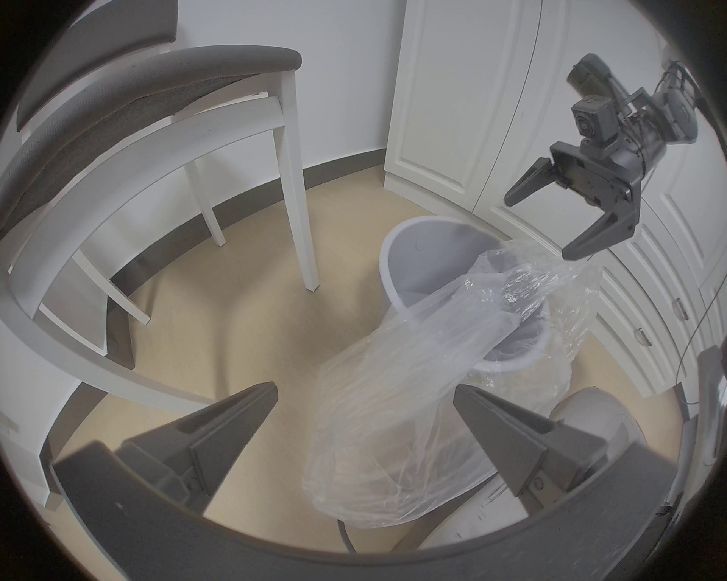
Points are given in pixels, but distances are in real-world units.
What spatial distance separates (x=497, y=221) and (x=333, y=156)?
0.710 m

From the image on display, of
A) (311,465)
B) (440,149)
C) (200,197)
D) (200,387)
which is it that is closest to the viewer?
(311,465)

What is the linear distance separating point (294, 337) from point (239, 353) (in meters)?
0.126

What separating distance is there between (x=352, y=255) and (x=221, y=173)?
49.8 cm

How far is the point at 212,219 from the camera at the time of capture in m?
0.467

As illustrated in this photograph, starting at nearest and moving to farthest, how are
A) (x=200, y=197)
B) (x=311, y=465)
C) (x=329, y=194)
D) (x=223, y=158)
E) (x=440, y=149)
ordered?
1. (x=311, y=465)
2. (x=200, y=197)
3. (x=223, y=158)
4. (x=440, y=149)
5. (x=329, y=194)

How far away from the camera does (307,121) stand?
1.837ft

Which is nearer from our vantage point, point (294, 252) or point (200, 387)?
point (200, 387)

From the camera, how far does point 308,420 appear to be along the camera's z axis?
30.5 centimetres

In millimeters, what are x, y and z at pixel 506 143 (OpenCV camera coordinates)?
(399, -412, 384)

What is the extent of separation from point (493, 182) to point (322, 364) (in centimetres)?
68.7

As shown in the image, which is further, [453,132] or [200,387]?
[453,132]

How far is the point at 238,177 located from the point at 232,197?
69 millimetres

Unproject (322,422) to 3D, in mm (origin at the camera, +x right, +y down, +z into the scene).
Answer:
(-74, 235, 305)

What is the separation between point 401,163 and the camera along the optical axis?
668mm

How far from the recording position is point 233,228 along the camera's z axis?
23.32 inches

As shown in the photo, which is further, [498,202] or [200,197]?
[498,202]

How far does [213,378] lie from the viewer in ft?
1.064

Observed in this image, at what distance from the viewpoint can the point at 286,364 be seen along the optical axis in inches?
14.27

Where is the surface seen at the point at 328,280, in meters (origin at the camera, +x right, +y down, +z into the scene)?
(-0.088, -0.026, 0.492)

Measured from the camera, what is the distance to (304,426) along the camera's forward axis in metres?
0.298

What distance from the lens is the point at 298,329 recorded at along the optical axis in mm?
409

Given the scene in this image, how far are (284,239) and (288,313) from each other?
0.873ft
